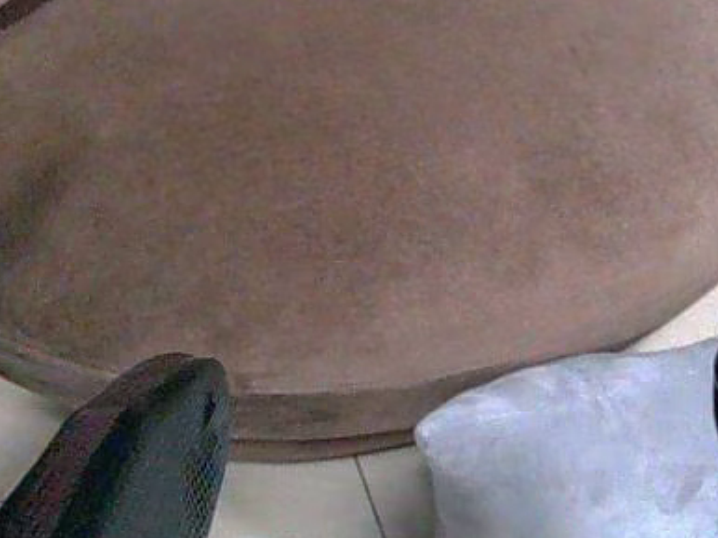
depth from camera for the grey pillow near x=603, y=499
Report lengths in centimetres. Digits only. 42.1
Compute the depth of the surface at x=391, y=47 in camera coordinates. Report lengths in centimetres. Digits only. 47.2
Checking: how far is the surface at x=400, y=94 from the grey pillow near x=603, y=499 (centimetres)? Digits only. 26.9
